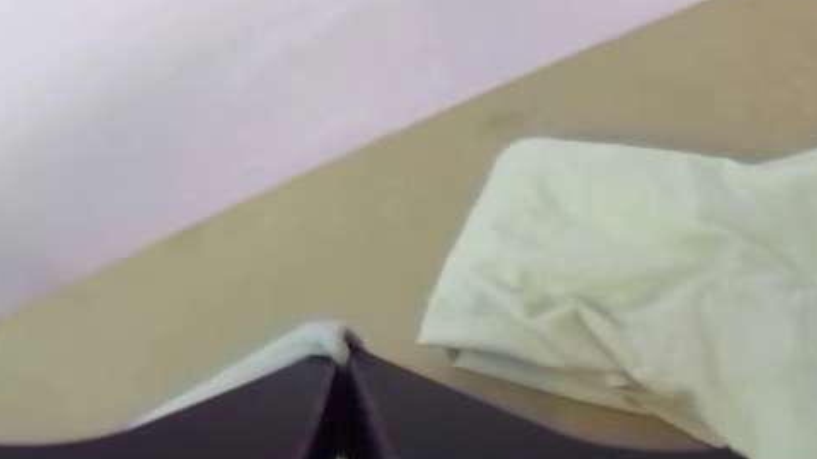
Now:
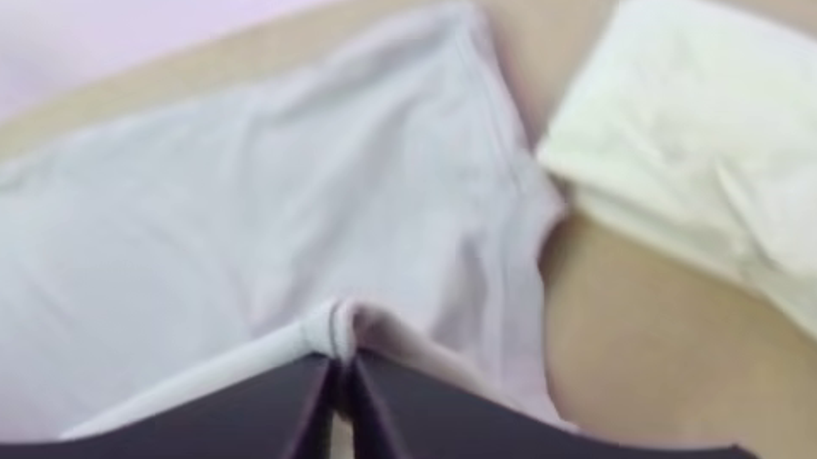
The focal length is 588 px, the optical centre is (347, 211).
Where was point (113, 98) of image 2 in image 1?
[82, 299]
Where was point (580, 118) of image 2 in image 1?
[451, 290]
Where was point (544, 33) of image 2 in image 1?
[436, 200]
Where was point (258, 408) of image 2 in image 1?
on the gripper
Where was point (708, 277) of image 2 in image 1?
[597, 406]
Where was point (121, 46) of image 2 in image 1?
[91, 245]
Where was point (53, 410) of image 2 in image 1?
out of view
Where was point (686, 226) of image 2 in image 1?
[558, 367]
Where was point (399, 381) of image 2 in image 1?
on the gripper
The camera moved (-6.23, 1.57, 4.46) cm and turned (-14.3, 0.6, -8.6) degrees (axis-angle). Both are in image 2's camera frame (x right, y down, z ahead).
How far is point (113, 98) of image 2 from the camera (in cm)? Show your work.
In image 1: (82, 299)
Lens distortion: too large to triangulate
Estimated depth: about 52.7 cm
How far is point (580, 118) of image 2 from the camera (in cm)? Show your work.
In image 1: (451, 290)
Lens distortion: too large to triangulate
Estimated depth: about 27.0 cm
